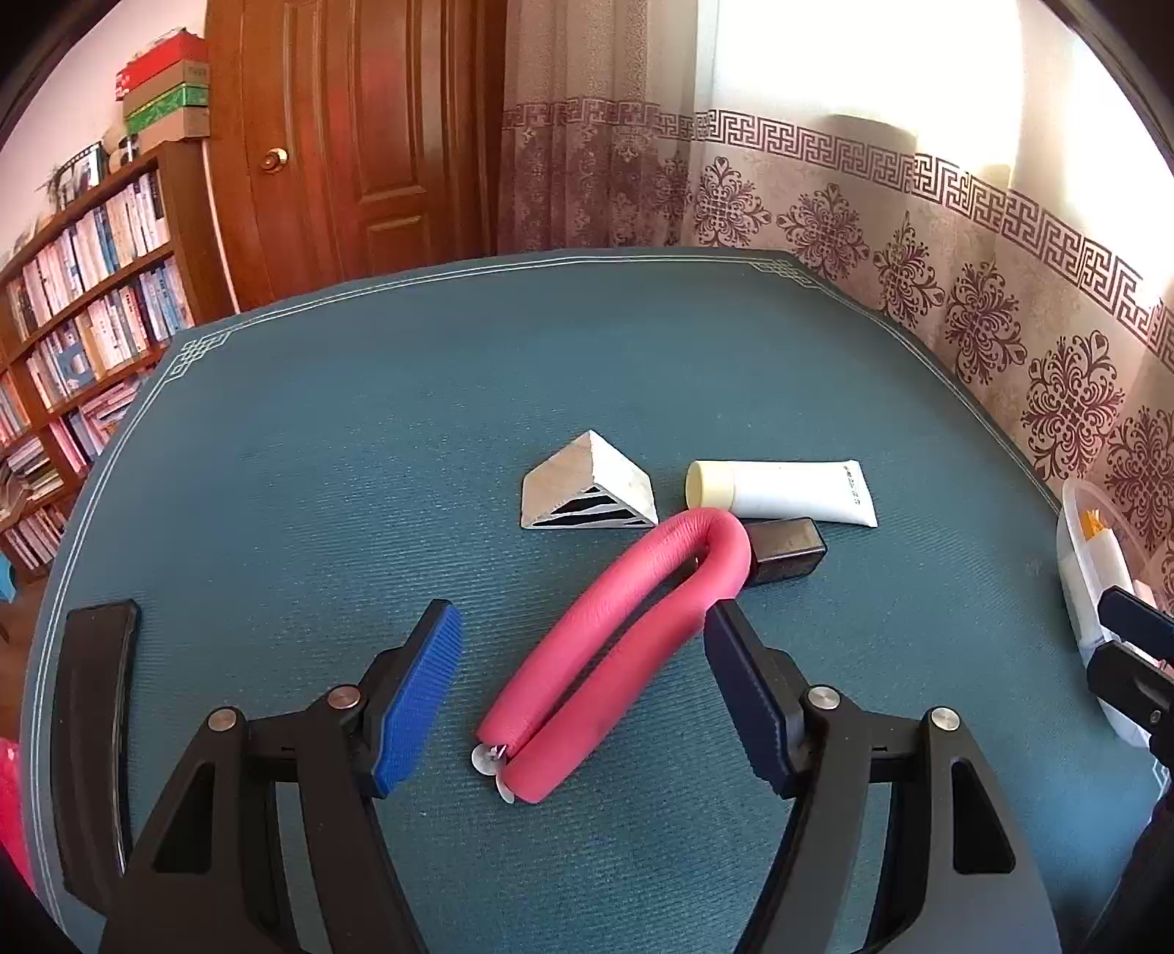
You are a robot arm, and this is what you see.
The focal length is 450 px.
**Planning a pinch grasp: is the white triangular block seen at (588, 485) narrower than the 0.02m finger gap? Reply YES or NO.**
NO.

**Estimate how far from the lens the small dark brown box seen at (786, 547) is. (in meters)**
About 0.161m.

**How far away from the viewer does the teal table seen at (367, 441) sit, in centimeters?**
About 22.1cm.

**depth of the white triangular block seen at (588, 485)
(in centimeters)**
About 16.8cm.

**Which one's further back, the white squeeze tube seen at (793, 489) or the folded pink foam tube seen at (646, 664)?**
The white squeeze tube.

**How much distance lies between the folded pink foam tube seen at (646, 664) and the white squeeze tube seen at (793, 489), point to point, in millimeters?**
About 110mm.

